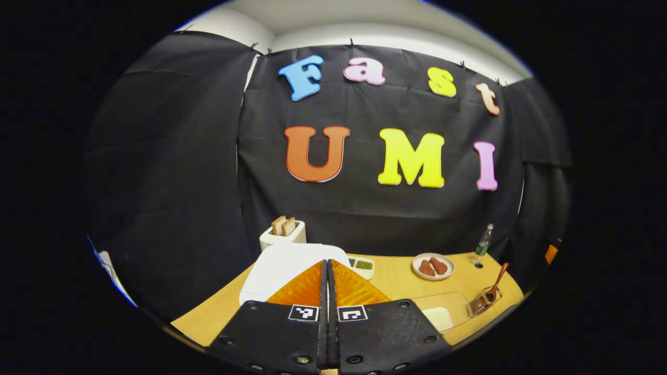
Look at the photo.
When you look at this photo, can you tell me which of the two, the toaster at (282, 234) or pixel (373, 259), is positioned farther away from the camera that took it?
pixel (373, 259)
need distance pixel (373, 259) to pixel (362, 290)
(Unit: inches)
24.2 inches
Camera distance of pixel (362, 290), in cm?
8.8 centimetres
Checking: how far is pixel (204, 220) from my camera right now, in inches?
22.5 inches
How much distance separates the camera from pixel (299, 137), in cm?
72.7 centimetres
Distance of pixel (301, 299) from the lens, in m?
0.079 metres
